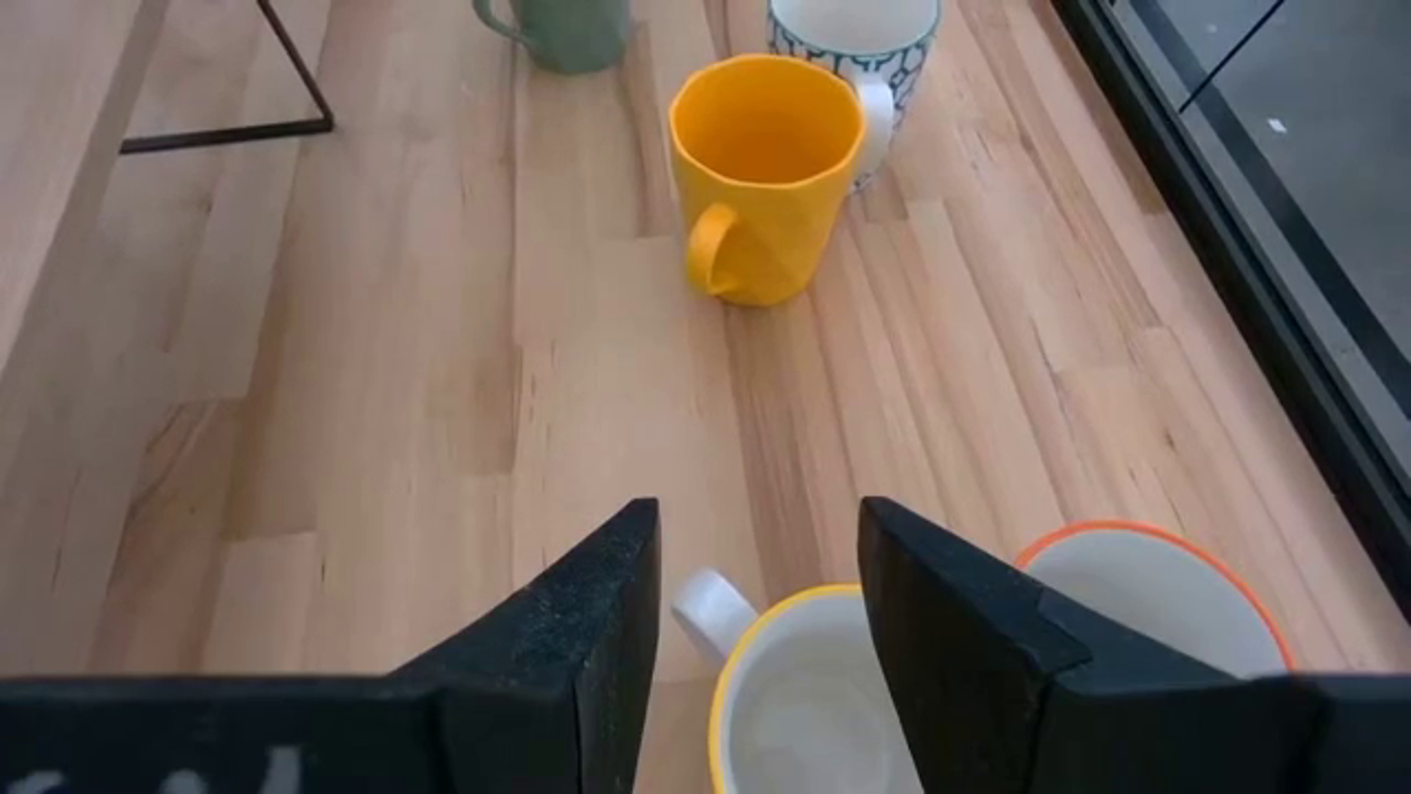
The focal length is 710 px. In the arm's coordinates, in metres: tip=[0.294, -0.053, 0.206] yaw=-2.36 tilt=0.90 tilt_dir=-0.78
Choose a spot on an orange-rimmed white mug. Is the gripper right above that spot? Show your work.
Orange-rimmed white mug: at (1129, 570)
Going straight down, the gripper lands at: (749, 665)
Gap right in the image ≈ 0.123 m
Gap up in the image ≈ 0.030 m
Image right, in the arm's axes = (cos(yaw), sin(yaw)) = (cos(-2.36), sin(-2.36)) = (-0.710, -0.704)
Image up, in the arm's axes = (-sin(yaw), cos(yaw)) = (0.704, -0.710)
Move = gap right × image right + gap up × image up = 0.123 × (-0.710, -0.704) + 0.030 × (0.704, -0.710) = (-0.066, -0.108) m
Goal = tip + move = (0.294, -0.053) + (-0.066, -0.108) = (0.228, -0.161) m
Distance to move = √((-0.066)² + (-0.108)²) = 0.127 m
Lined up (within 0.02 m)? 0.127 ≥ 0.02, so no
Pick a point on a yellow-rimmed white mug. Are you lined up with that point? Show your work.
Yellow-rimmed white mug: at (805, 728)
Going straight down, the gripper lands at: (749, 665)
Gap right in the image ≈ 0.024 m
Gap up in the image ≈ -0.008 m
Image right, in the arm's axes = (cos(yaw), sin(yaw)) = (cos(-2.36), sin(-2.36)) = (-0.710, -0.704)
Image up, in the arm's axes = (-sin(yaw), cos(yaw)) = (0.704, -0.710)
Move = gap right × image right + gap up × image up = 0.024 × (-0.710, -0.704) + (-0.008) × (0.704, -0.710) = (-0.023, -0.011) m
Goal = tip + move = (0.294, -0.053) + (-0.023, -0.011) = (0.271, -0.064) m
Distance to move = √((-0.023)² + (-0.011)²) = 0.025 m
Lined up (within 0.02 m)? 0.025 ≥ 0.02, so no
